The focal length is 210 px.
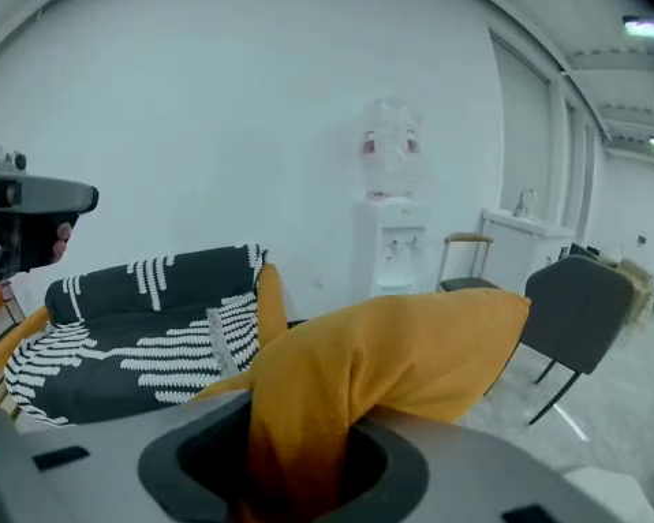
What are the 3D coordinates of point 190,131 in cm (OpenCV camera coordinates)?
(-61.3, -65.1, 78.6)

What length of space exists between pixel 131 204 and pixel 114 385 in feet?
2.914

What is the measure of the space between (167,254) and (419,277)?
137.3 centimetres

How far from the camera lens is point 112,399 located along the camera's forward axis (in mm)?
381

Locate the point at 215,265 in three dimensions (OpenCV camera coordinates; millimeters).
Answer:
(-567, 10, 953)

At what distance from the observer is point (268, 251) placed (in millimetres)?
1097

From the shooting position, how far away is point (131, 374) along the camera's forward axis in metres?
0.464

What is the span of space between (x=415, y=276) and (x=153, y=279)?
4.582 ft

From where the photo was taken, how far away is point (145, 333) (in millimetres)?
662

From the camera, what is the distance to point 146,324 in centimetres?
73.3

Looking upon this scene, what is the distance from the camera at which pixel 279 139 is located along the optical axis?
935mm

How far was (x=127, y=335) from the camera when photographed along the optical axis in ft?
2.090

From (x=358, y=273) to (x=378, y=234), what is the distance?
31.1cm

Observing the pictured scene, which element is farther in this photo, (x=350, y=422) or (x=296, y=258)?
(x=296, y=258)

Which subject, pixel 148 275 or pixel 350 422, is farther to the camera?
pixel 148 275

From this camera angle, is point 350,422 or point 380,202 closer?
point 350,422

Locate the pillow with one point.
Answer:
(410, 343)

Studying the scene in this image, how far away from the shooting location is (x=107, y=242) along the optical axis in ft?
2.528
